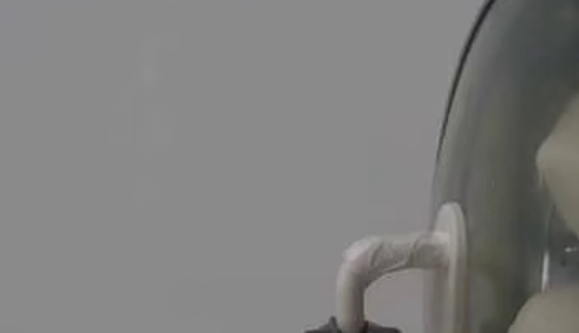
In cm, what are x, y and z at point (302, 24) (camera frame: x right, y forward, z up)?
(1.3, 50.3, 12.8)

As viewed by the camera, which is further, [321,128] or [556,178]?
[321,128]

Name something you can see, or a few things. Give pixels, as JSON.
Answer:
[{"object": "cover", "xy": [515, 100]}, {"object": "handle", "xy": [390, 255]}]

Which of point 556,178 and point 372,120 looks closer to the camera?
point 556,178

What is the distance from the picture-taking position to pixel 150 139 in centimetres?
48.3

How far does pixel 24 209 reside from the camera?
471 millimetres

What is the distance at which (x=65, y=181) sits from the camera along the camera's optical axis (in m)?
0.473

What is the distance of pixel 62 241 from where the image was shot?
0.466 metres

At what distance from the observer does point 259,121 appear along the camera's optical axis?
489 millimetres

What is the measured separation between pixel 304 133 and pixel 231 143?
0.065m

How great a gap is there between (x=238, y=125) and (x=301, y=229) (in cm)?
10.7

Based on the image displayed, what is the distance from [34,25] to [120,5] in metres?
0.075

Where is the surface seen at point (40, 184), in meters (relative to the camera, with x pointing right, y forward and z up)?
(-0.210, 0.472, -0.016)

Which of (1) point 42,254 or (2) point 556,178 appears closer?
(2) point 556,178

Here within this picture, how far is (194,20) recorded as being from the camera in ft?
1.644

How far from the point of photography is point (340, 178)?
48.5cm

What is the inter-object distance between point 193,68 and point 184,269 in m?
0.176

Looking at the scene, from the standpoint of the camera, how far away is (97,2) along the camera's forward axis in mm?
502
